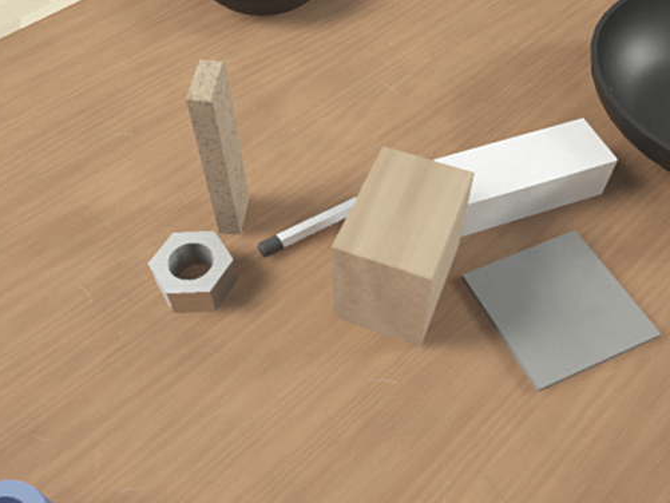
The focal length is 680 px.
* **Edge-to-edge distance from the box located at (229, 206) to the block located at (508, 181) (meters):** 0.09 meters
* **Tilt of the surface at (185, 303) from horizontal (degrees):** 90°
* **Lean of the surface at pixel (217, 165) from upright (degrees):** 0°
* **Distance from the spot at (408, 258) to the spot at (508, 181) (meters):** 0.09 meters
